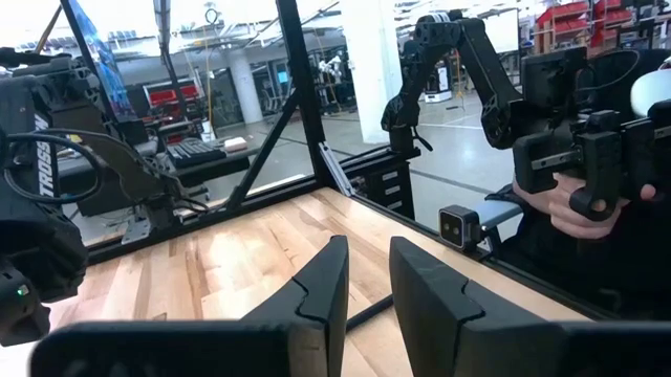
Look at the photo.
Input: the depth at point (318, 165) (cm)? Roughly is fine. Just the number.
Output: 75
Input: the depth at point (401, 185) (cm)? Roughly is fine. Just the number.
Output: 80
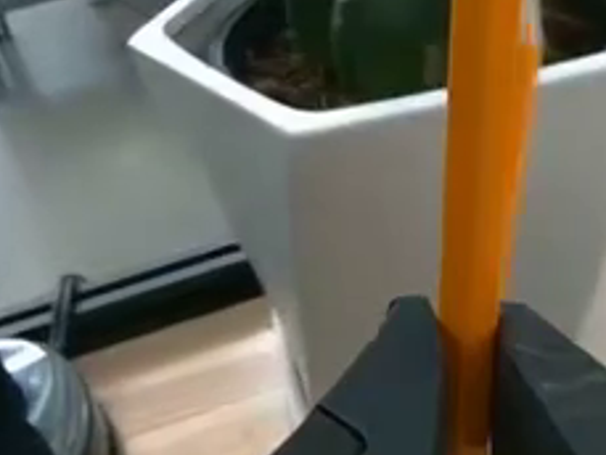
Input: the depth at the orange pencil at (477, 1) (cm)? Roughly is fine. Just the number.
Output: 8
Input: the depth at point (385, 382) (cm)? Roughly is fine. Just the number.
Output: 8
